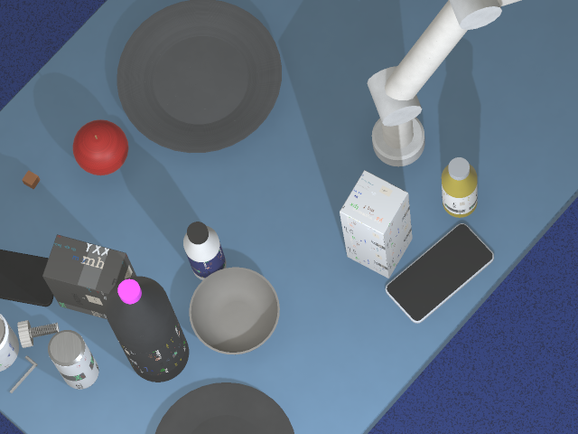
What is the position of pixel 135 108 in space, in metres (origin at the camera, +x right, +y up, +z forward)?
(-0.230, 0.164, 3.540)

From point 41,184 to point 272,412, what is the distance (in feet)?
1.650

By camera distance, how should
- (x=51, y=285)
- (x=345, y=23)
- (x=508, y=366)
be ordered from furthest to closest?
(x=508, y=366), (x=345, y=23), (x=51, y=285)

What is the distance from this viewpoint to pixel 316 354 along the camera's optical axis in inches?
134.28

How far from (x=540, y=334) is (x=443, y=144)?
0.653m

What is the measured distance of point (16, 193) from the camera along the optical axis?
352.9 centimetres

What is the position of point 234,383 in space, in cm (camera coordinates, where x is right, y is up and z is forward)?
(-7.9, -24.0, 338.8)

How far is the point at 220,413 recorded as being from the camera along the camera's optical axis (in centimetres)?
338.8

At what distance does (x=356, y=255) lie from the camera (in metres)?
3.421

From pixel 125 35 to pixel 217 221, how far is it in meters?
0.336

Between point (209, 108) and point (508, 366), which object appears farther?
point (508, 366)

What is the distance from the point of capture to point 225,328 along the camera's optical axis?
135.04 inches

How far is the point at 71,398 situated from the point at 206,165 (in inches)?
15.89

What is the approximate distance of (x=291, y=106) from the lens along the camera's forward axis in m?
3.540

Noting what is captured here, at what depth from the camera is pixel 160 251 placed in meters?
3.481

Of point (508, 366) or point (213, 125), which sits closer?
point (213, 125)

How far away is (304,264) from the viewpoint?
11.341 feet
